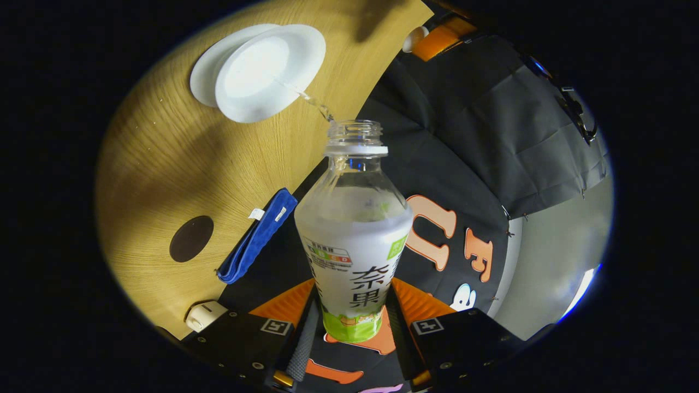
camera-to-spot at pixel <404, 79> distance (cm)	61
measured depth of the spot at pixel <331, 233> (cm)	6
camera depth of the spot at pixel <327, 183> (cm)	8
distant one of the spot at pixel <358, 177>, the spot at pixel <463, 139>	spot at pixel <463, 139>
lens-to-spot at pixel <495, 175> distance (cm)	71
